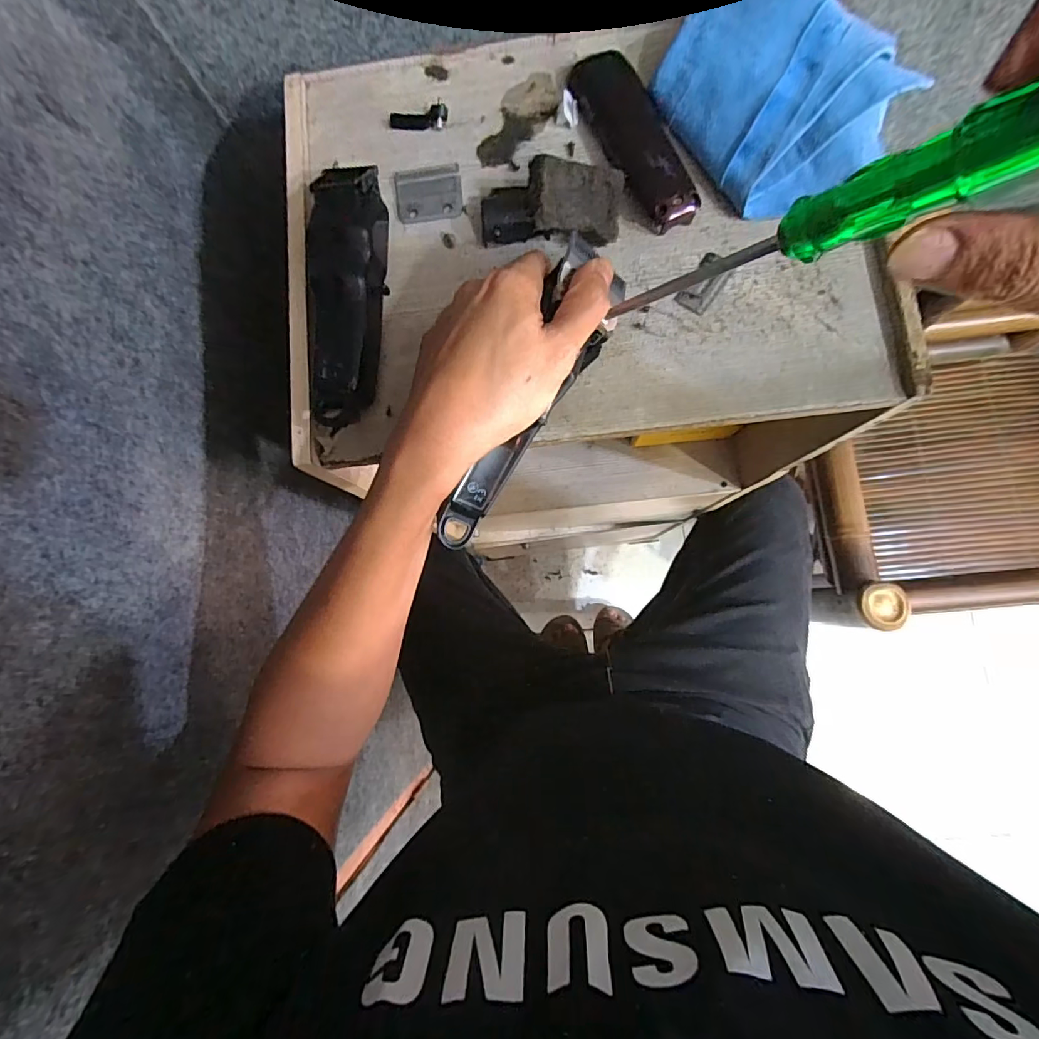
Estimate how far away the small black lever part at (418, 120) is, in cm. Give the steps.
Edges: (389, 127), (448, 114)
Physical size: about 4.3 cm
Size in pixels = sqrt((448 - 389)^2 + (127 - 114)^2) = 60 px
Focal length: about 490 px
Distance = focal length * physical size / size in pixels = 490 * 4.3 / 60 = 35.1 cm
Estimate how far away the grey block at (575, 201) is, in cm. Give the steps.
Edges: (527, 188), (622, 188)
Physical size: about 6.2 cm
Size in pixels = 622 - 527 = 95 px
Distance = focal length * physical size / size in pixels = 490 * 6.2 / 95 = 32.0 cm
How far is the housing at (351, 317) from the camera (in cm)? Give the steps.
Edges: (346, 167), (346, 425)
Physical size: about 16.7 cm
Size in pixels = 425 - 167 = 258 px
Distance = focal length * physical size / size in pixels = 490 * 16.7 / 258 = 31.7 cm
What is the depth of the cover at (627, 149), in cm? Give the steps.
Edges: (585, 57), (688, 224)
Physical size: about 13.2 cm
Size in pixels = sqrt((688 - 585)^2 + (224 - 57)^2) = 196 px
Distance = focal length * physical size / size in pixels = 490 * 13.2 / 196 = 33.0 cm
